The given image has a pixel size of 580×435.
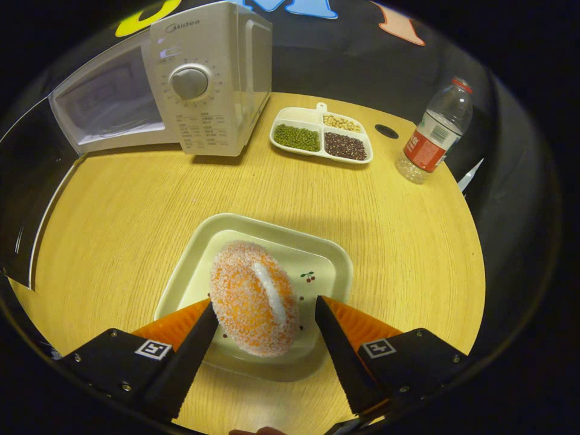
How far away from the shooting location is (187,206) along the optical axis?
0.628 feet

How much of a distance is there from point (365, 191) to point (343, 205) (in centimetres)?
4.5

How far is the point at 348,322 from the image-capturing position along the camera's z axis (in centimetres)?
10.2

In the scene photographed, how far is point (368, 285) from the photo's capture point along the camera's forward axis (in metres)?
0.166

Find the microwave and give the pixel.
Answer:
(208,79)

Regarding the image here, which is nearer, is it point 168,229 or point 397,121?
point 168,229

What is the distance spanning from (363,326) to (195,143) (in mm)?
264

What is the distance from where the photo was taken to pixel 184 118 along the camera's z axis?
162 mm

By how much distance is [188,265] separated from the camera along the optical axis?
0.508ft

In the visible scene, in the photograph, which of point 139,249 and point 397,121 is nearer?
point 139,249

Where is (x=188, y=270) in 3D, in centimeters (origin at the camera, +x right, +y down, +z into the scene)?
(-9.3, 5.6, 15.4)

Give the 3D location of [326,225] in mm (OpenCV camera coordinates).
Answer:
(38, 9, 197)

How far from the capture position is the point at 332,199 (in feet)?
0.709

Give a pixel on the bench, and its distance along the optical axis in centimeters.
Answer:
(133, 205), 18.2 centimeters

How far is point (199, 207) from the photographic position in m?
0.192

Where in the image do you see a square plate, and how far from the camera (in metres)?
[322,257], 0.180 metres

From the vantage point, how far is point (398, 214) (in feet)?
0.710

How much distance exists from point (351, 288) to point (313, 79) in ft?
1.843

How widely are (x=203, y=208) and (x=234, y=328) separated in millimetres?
145

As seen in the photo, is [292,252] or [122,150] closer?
[292,252]

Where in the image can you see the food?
[253,298]
